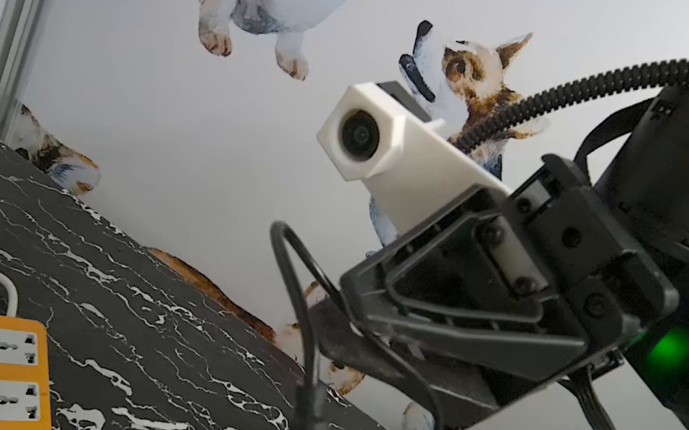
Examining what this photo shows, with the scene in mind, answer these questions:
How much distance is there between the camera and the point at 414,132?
0.662ft

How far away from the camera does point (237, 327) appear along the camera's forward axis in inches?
24.38

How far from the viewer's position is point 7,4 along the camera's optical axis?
605 mm

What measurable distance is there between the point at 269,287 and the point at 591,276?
54.9cm

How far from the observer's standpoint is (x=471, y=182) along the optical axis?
197mm

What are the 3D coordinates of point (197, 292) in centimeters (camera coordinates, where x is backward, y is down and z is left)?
(-62.4, 9.8, 19.7)

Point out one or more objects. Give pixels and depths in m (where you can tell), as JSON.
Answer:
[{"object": "thin black cable", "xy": [306, 419]}, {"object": "orange power strip", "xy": [9, 426], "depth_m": 0.314}]

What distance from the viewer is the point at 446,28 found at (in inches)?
22.29

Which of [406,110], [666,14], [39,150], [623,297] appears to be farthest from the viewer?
[39,150]

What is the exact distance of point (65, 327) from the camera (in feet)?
1.478

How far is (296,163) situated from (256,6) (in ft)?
0.577

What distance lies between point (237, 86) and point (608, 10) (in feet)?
1.333

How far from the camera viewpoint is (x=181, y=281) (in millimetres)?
624

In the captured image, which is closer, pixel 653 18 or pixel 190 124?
pixel 653 18

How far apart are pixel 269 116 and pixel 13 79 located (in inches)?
13.98

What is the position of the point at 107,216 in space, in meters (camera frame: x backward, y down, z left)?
(-0.682, 0.004, 0.344)

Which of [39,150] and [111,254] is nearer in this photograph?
[111,254]

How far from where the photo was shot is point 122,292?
53.8cm
